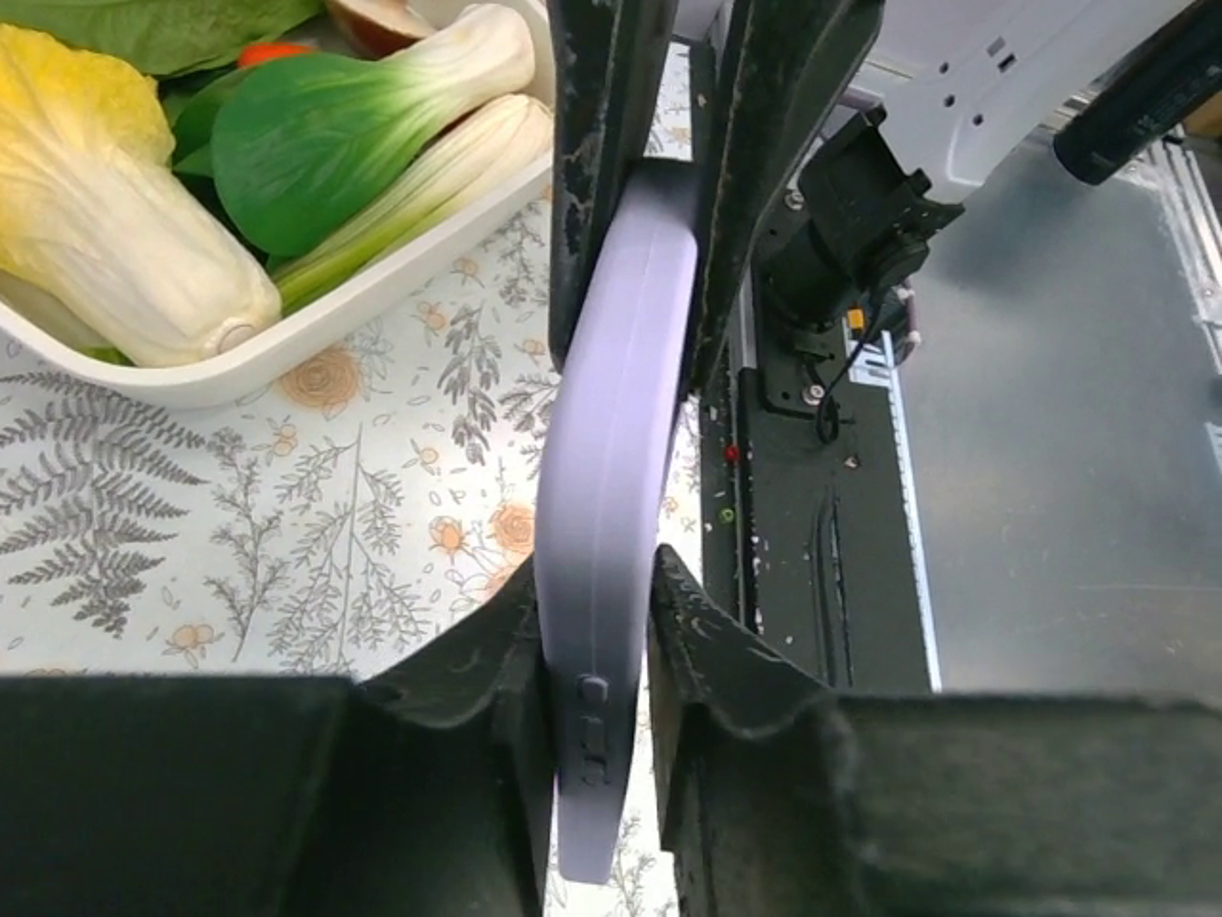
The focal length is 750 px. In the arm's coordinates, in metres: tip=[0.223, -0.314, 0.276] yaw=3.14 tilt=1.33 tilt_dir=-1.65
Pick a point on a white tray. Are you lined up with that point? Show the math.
White tray: pixel (226, 377)
Spot straight below the gripper: (455, 717)
Error right in the picture ≈ -0.124 m
Error up in the picture ≈ 0.130 m
Picture right, in the arm's axes = (cos(yaw), sin(yaw)) = (cos(3.14), sin(3.14)) = (-1.000, 0.002)
Picture up, in the arm's axes = (-sin(yaw), cos(yaw)) = (-0.002, -1.000)
Move = error right × picture right + error up × picture up = -0.124 × (-1.000, 0.002) + 0.130 × (-0.002, -1.000) = (0.124, -0.130) m
Target = tip + move = (0.223, -0.314) + (0.124, -0.130) = (0.347, -0.444) m
Distance to move = √(0.124² + (-0.130)²) = 0.180 m
Lined up (within 0.02 m)? 0.180 ≥ 0.02, so no
